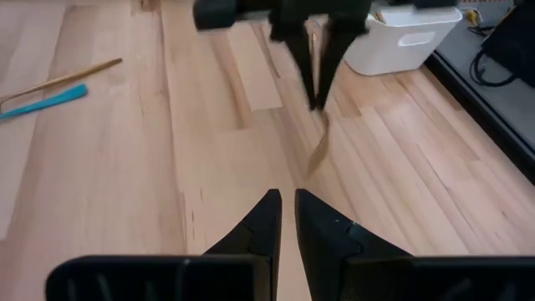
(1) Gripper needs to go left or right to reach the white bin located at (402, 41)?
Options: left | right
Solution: right
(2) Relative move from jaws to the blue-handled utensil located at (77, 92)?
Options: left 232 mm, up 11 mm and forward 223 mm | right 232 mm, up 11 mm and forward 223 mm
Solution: left 232 mm, up 11 mm and forward 223 mm
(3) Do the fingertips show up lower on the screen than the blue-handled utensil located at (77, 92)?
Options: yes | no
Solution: yes
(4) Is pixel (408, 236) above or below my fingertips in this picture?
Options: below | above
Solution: below
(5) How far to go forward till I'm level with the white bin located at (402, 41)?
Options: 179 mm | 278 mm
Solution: 278 mm
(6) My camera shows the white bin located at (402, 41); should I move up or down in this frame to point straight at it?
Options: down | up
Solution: up
